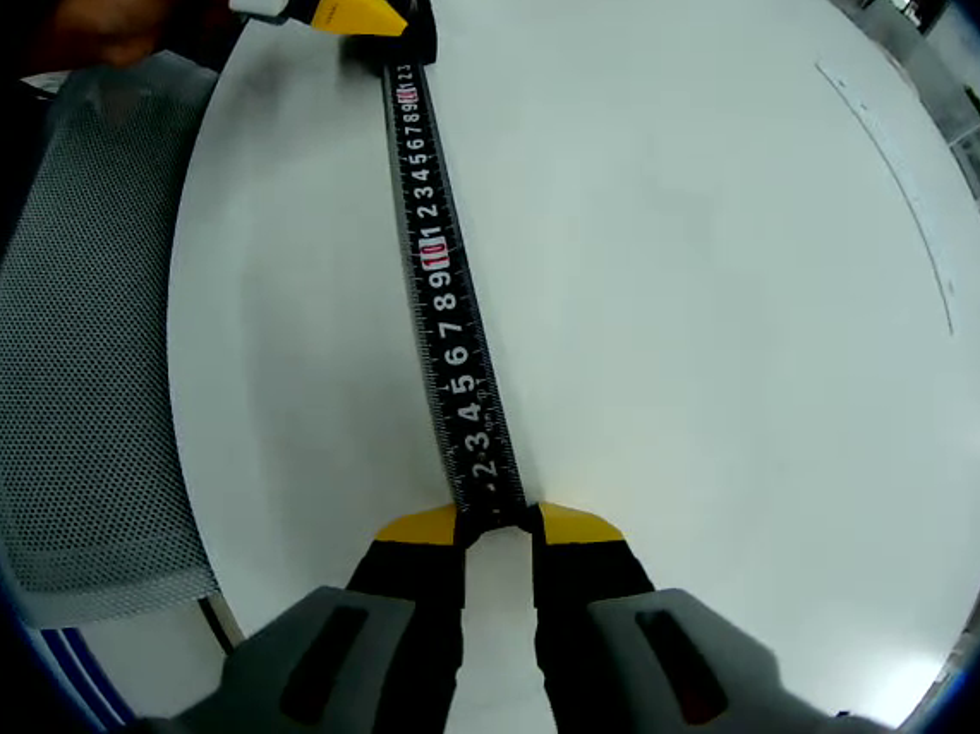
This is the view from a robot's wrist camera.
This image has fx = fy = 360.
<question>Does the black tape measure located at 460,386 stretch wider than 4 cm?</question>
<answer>no</answer>
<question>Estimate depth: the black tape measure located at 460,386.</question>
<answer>Close to 12.0 cm.</answer>
